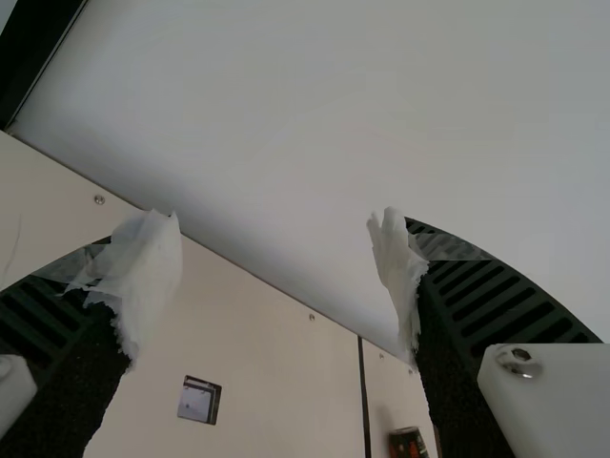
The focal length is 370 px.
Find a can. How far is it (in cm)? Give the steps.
Position in the image: (407, 444)
Opposite edges: (389, 442), (423, 442)
Size in the image = 423 - 389 = 34 px
Actual size ≈ 6.9 cm
Distance from the camera = focal length * actual size / size in the image = 370 * 6.9 / 34 = 75.1 cm
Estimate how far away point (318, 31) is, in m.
0.402
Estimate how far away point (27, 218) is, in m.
0.433
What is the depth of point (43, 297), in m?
0.086
